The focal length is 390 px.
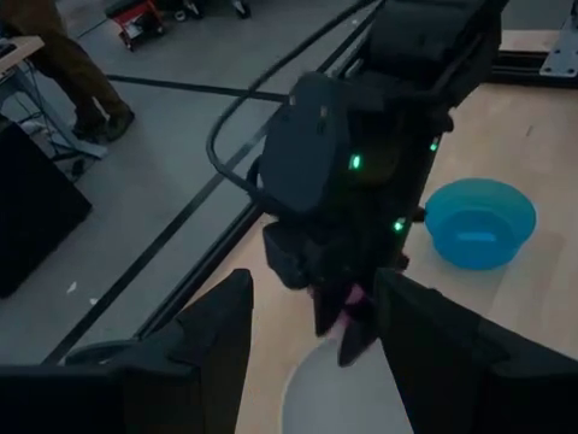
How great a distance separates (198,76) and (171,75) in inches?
10.96

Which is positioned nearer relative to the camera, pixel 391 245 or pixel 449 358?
pixel 449 358

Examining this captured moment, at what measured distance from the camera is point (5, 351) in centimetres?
156.4

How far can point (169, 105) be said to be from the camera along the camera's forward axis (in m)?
2.59

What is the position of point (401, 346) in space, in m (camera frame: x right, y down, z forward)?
(0.025, 0.029, 0.088)

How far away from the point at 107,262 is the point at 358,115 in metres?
1.78

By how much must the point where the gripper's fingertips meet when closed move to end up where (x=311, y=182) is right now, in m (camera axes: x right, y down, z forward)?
(0.004, -0.039, 0.103)

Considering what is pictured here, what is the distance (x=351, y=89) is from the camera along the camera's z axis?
0.664 ft

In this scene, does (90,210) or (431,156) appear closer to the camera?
(431,156)

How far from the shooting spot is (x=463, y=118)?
65.0 centimetres

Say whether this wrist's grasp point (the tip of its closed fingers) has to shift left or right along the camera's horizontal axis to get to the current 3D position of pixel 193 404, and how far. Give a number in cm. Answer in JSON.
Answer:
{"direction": "left", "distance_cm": 2.2}

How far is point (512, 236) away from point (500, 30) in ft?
1.01

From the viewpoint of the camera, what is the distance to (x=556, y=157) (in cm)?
54.2

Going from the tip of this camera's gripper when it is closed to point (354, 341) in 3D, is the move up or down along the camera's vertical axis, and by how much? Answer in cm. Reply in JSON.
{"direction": "down", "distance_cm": 8.0}

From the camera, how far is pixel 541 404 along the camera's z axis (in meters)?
0.05

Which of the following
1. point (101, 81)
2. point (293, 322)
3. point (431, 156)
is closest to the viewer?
point (431, 156)

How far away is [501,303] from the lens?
42.8 cm

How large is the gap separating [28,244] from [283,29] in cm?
220.6

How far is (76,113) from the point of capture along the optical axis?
8.209ft

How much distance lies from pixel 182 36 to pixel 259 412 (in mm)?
3553

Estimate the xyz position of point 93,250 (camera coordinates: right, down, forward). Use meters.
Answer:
(-0.928, 0.157, 1.822)

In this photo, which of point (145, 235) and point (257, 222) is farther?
point (145, 235)

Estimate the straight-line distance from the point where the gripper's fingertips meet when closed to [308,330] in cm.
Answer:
37.7

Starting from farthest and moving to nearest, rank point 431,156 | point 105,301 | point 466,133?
point 105,301 → point 466,133 → point 431,156

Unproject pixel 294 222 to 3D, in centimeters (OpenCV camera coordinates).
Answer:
(0.3, 0.3, 24.5)

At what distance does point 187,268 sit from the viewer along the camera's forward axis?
5.204ft

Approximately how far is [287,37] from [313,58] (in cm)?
42.1
